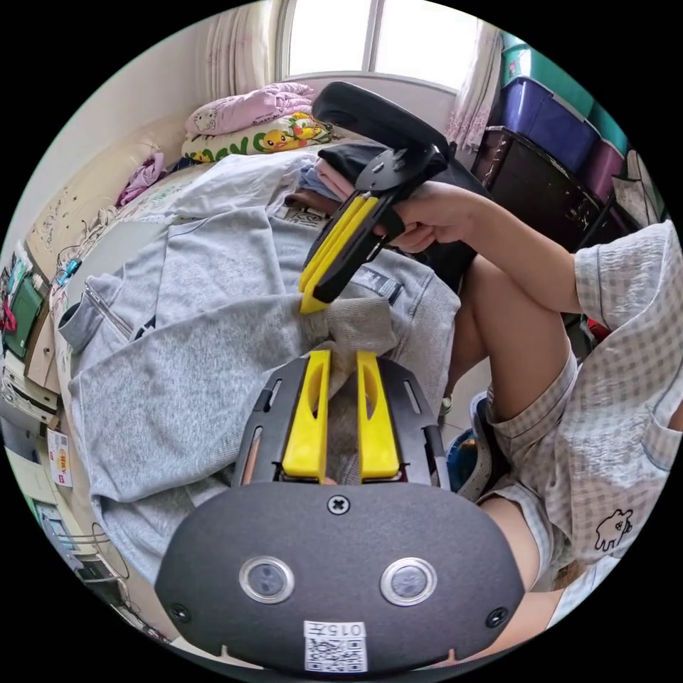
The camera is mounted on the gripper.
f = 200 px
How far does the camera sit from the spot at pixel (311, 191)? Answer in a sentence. It's 40.2 centimeters away.
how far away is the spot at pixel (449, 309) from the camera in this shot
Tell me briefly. Roughly 29.5 centimeters from the viewpoint.
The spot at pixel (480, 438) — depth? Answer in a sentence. The camera is 45.6 centimeters from the spot at pixel (480, 438).
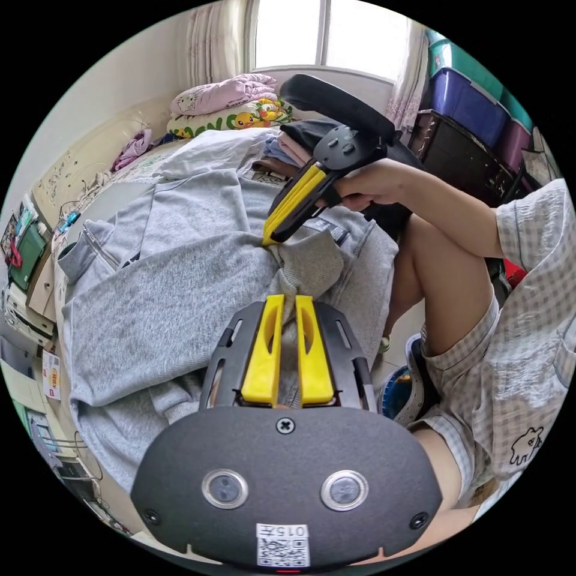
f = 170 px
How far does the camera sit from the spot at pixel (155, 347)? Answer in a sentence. It's 16.0 centimeters away.
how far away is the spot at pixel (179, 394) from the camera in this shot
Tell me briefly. Roughly 13.1 centimeters from the viewpoint.
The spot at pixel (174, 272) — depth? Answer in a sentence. The camera is 22.4 centimeters from the spot at pixel (174, 272).
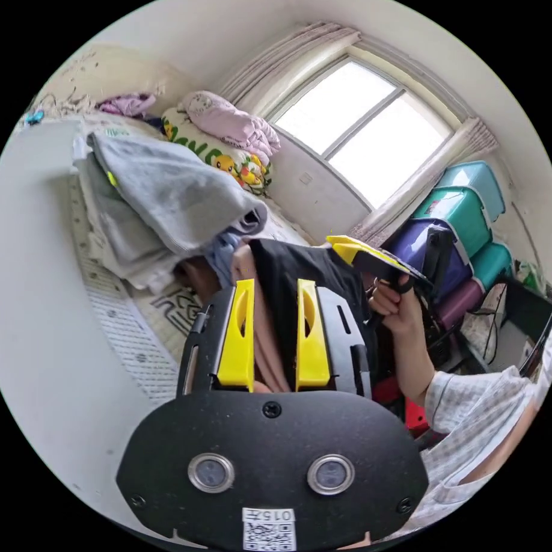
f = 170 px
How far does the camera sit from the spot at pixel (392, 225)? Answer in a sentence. It's 112.6 centimeters away.
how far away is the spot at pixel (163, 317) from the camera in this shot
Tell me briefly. Roughly 19.4 centimeters from the viewpoint.
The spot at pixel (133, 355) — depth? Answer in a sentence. The camera is 13.2 centimeters from the spot at pixel (133, 355).
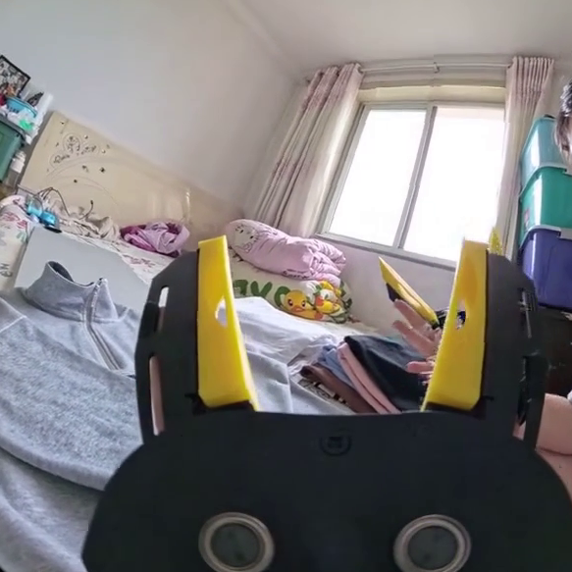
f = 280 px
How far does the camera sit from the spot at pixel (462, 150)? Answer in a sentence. It's 191.9 centimeters away.
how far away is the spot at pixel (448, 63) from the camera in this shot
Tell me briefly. Roughly 174.2 centimeters from the viewpoint.
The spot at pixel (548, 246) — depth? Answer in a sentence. The camera is 89.2 centimeters from the spot at pixel (548, 246).
